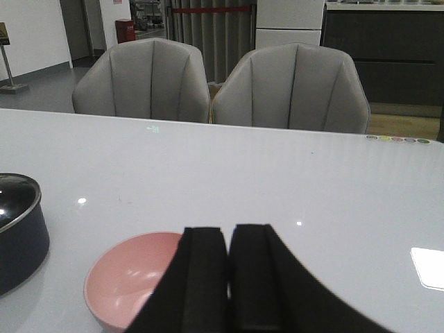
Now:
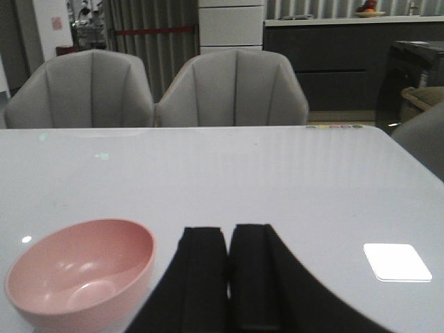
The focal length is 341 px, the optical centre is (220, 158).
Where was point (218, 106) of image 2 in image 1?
[273, 102]
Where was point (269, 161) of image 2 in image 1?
[325, 174]
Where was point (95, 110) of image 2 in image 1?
[153, 98]
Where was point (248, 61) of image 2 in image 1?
[308, 57]
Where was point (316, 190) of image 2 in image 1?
[374, 214]
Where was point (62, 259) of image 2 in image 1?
[130, 266]
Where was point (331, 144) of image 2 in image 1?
[392, 160]
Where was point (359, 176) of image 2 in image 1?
[422, 202]
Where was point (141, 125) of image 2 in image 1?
[196, 117]
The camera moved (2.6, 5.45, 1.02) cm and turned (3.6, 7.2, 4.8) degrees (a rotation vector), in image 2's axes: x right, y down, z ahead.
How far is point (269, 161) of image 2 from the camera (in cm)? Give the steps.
In image 1: (325, 174)
Lens distortion: small
Without the rotation = (325, 174) rotated by (-3.6, -7.2, -4.8) degrees = (282, 188)
Shift in y = 188 − 161 = 27 px
Pixels from centre = 188 − 158 = 30 px
Depth = (focal length × move down − pixels from centre × move ahead) / shift = (341 × 5.45 − 30 × 1.02) / 27 = (1858.45 − 30.6) / 27 = 1827.85 / 27 = 67.7 cm
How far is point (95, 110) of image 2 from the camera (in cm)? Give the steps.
In image 1: (153, 98)
Lens distortion: small
Without the rotation = (153, 98) rotated by (-3.6, -7.2, -4.8) degrees = (104, 126)
Shift in y = 126 − 110 = 16 px
Pixels from centre = 126 − 158 = -32 px
Depth = (focal length × move down − pixels from centre × move ahead) / shift = (341 × 5.45 − (-32) × 1.02) / 16 = (1858.45 − (-32.64)) / 16 = 1891.09 / 16 = 118.2 cm
